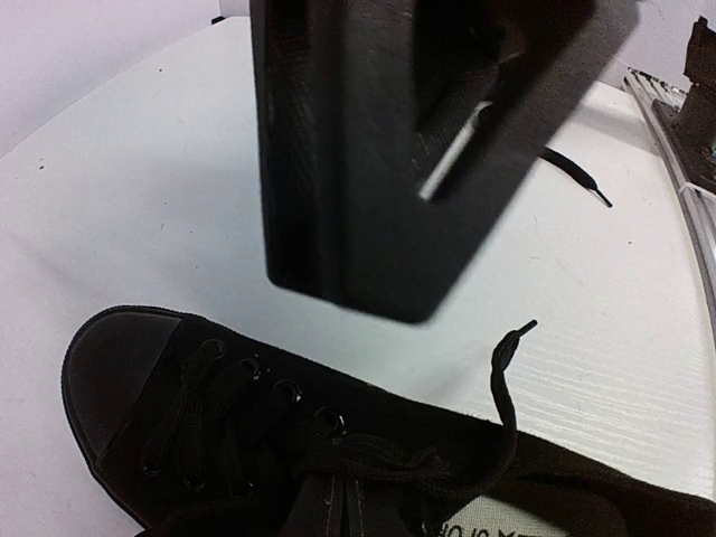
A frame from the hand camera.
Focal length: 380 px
Need depth of the spot at (308, 478) from the camera. I need it in mm. Roughly is fine. Leave out the unit. 74
How far from the camera would you say the spot at (326, 434) is in mm? Roughly is fine. Leave out the unit. 103
hey which is further back, the spot at (134, 180) or the spot at (280, 443) spot at (134, 180)
Is the spot at (426, 433) nearer to the camera than the spot at (154, 142), or the other way round? spot at (426, 433)
